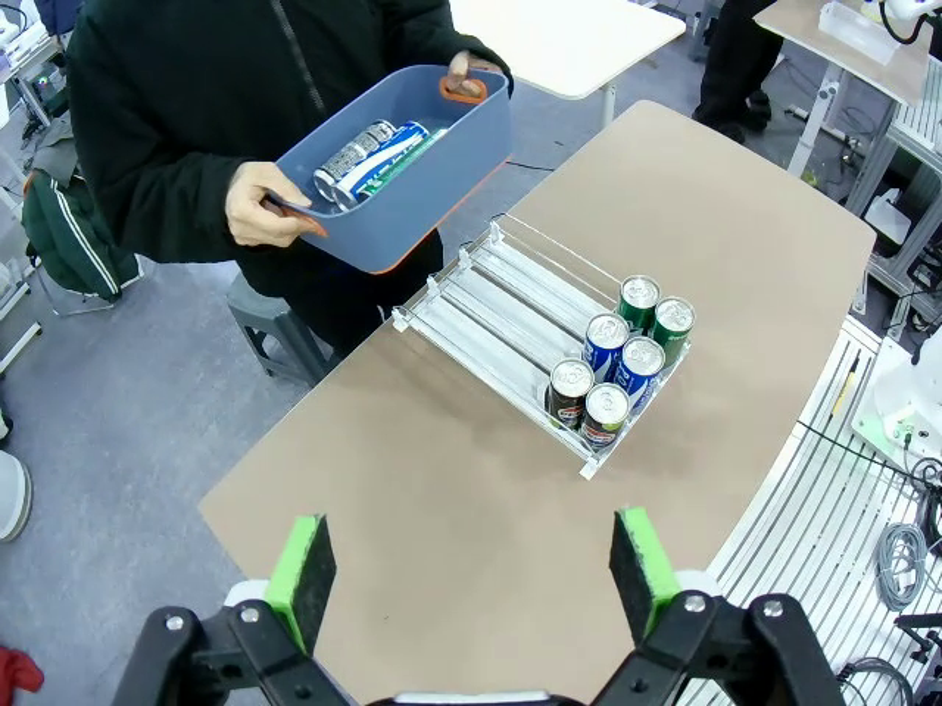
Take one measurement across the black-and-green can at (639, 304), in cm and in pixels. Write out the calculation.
Actual size: about 4.7 cm
Opposite edges: (619, 302), (656, 306)
Apparent size = sqrt((656 - 619)^2 + (306 - 302)^2) = 37 px
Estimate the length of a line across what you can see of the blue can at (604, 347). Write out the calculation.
Actual size: about 4.5 cm
Opposite edges: (586, 341), (621, 353)
Apparent size = sqrt((621 - 586)^2 + (353 - 341)^2) = 37 px
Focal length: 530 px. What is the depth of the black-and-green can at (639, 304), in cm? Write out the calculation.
Distance = focal length * actual size / apparent size = 530 * 4.7 / 37 = 67.3 cm
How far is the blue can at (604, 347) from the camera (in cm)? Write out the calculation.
Distance = focal length * actual size / apparent size = 530 * 4.5 / 37 = 64.5 cm
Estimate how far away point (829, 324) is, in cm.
74.8
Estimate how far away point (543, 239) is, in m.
0.87
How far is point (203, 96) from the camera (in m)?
0.54
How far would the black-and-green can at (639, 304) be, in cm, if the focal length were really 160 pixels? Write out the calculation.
Distance = focal length * actual size / apparent size = 160 * 4.7 / 37 = 20.3 cm
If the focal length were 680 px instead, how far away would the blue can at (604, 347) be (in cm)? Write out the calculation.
Distance = focal length * actual size / apparent size = 680 * 4.5 / 37 = 82.7 cm
